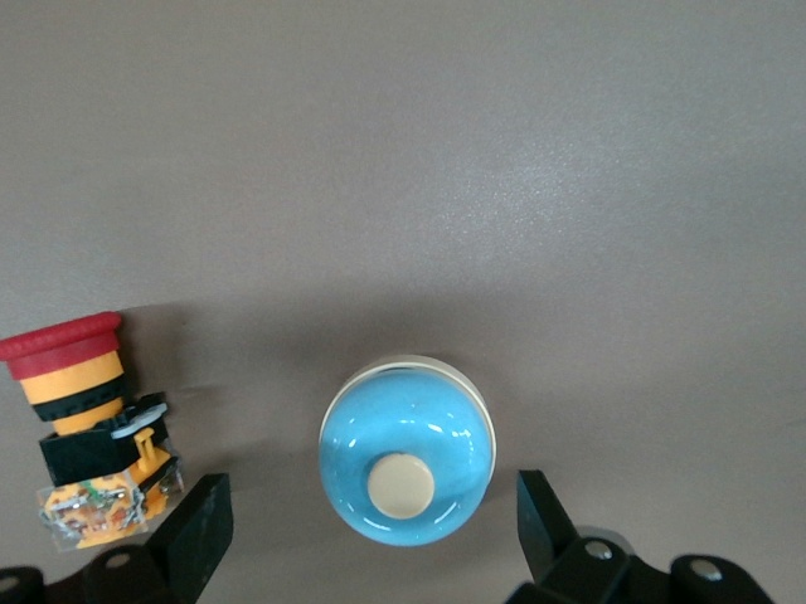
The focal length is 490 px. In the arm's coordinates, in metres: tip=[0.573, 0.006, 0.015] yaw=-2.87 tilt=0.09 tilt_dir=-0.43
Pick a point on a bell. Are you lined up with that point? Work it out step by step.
Bell: pixel (406, 468)
Going straight down, the gripper lands at: (373, 481)
Offset right in the picture ≈ 0.011 m
Offset up in the picture ≈ 0.011 m
Picture right, in the arm's axes = (cos(yaw), sin(yaw)) = (cos(-2.87), sin(-2.87)) = (-0.963, -0.268)
Picture up, in the arm's axes = (-sin(yaw), cos(yaw)) = (0.268, -0.963)
Move = offset right × picture right + offset up × picture up = 0.011 × (-0.963, -0.268) + 0.011 × (0.268, -0.963) = (-0.008, -0.014) m
Target = tip + move = (0.573, 0.006) + (-0.008, -0.014) = (0.565, -0.008) m
Distance to move = √((-0.008)² + (-0.014)²) = 0.016 m
Lined up (within 0.02 m)? 0.016 < 0.02, so yes
